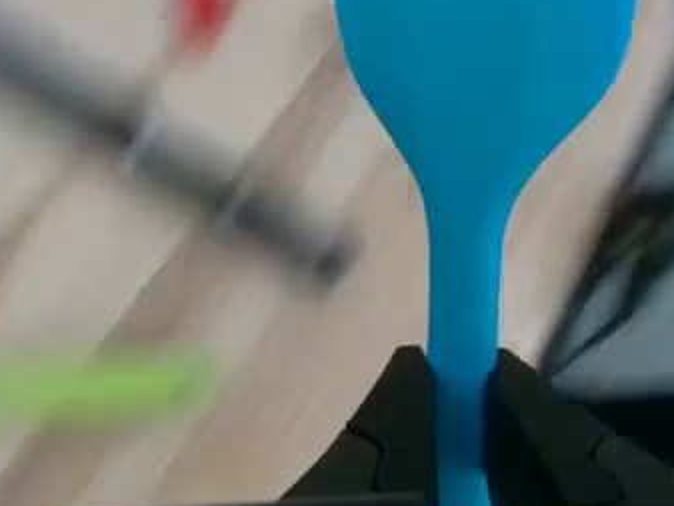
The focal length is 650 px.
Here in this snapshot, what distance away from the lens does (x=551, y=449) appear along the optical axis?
68mm

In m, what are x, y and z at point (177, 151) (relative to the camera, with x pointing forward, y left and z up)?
(0.252, 0.060, 0.039)

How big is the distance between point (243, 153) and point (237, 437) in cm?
11.2

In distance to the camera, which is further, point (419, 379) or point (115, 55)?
point (115, 55)

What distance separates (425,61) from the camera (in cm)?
8.3

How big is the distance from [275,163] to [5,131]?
0.097 metres

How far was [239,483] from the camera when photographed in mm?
255

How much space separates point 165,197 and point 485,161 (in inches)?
7.23

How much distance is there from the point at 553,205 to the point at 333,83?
149mm

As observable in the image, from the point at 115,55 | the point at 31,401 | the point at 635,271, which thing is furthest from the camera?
the point at 635,271

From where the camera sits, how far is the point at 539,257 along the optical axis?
0.348 meters

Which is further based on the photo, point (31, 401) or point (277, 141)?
point (277, 141)

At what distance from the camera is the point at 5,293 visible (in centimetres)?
22.0

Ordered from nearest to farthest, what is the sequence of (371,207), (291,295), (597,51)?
1. (597,51)
2. (291,295)
3. (371,207)

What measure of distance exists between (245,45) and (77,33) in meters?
0.063

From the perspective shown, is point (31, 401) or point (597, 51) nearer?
point (597, 51)

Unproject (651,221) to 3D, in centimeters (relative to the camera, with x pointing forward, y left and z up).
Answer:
(38.7, -19.6, 2.0)

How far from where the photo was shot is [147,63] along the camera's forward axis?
24.9 centimetres

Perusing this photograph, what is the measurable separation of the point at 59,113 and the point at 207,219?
0.062 meters

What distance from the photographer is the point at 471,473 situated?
8.8cm

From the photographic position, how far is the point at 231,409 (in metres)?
0.256

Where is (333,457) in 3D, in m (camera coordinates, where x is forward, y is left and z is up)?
(0.069, 0.000, -0.022)

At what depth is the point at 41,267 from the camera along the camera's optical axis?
22.6 centimetres
